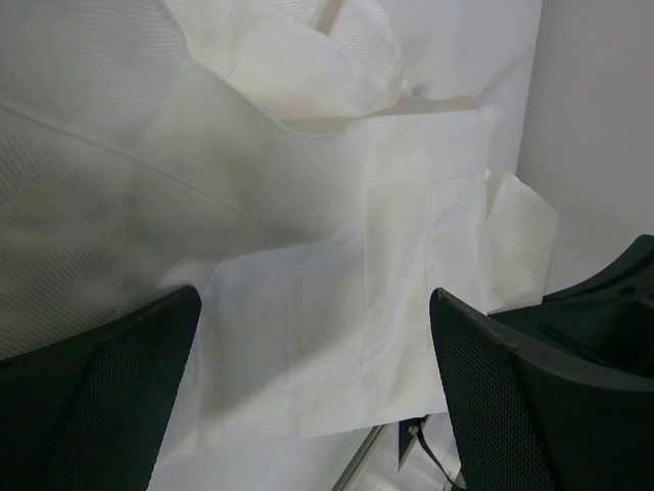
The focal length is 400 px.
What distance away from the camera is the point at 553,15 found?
1.504 feet

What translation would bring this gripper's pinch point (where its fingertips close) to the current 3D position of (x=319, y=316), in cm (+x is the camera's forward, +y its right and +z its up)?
(4.1, 0.2, -1.5)

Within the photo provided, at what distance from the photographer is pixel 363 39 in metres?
0.183

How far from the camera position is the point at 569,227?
58.3 centimetres

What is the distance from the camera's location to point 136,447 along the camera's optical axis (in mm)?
102

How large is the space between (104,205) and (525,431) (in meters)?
0.114

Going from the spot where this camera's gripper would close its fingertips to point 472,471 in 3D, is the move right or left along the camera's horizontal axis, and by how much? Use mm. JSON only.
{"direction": "right", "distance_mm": 44}

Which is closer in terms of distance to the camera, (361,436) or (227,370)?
(227,370)

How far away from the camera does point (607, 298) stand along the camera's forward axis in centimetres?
21.0

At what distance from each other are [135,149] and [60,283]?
1.63 inches

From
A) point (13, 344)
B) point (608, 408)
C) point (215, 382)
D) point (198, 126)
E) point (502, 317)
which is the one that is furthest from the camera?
point (502, 317)

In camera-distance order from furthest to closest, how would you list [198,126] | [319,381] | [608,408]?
[319,381], [198,126], [608,408]

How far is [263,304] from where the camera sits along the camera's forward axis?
17.4 cm

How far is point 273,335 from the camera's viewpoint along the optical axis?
0.180 m

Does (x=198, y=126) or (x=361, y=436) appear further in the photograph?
(x=361, y=436)

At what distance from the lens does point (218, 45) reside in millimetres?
133

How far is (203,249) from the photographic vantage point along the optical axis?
0.144 meters

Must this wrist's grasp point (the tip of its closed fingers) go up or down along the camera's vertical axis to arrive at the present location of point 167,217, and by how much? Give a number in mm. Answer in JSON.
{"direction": "up", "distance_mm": 27}

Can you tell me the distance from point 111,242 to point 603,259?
2.151ft

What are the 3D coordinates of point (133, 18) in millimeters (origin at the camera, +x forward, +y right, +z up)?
(103, -50, 60)

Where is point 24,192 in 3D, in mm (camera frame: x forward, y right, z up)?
(91, -69, 13)

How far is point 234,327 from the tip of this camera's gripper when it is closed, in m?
0.040

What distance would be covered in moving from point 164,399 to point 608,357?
22.3 centimetres

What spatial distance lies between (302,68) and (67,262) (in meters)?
0.111

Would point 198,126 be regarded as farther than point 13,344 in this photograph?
Yes

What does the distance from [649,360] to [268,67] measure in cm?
22.8

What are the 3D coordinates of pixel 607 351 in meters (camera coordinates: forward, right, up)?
(0.216, 0.152, -0.055)
